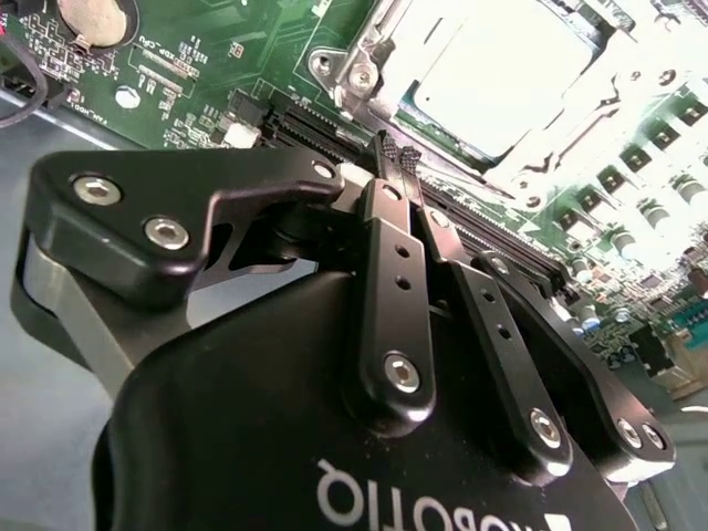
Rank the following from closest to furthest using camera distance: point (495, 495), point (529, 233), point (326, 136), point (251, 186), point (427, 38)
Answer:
1. point (495, 495)
2. point (251, 186)
3. point (427, 38)
4. point (326, 136)
5. point (529, 233)

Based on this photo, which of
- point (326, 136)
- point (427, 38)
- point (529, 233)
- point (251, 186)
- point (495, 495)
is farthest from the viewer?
point (529, 233)

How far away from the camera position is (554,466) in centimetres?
7.1

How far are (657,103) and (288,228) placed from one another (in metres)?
0.129

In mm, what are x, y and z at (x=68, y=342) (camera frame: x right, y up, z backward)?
(-54, -15, -82)

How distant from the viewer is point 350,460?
0.062 metres

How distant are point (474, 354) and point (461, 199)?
0.308 ft

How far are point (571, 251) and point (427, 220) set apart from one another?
8.9 centimetres

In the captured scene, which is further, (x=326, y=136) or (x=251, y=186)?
(x=326, y=136)

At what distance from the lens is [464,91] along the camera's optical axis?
13.6cm

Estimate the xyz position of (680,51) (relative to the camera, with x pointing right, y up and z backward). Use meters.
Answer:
(0.100, 0.065, -0.132)

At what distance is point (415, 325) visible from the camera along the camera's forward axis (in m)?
0.082

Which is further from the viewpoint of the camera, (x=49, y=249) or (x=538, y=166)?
(x=538, y=166)

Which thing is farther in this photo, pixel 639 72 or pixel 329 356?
pixel 639 72

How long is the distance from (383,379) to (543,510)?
3.5cm

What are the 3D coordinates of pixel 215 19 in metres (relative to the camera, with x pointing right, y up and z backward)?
(-0.042, 0.075, -0.134)

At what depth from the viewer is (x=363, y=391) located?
0.066m

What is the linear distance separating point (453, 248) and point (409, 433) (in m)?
0.066

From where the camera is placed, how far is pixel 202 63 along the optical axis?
14.3 centimetres

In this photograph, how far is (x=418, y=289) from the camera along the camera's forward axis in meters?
0.093

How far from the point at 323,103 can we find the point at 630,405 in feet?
0.408

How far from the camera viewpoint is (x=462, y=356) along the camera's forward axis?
0.093 meters

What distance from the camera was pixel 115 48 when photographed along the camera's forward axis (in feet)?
0.452
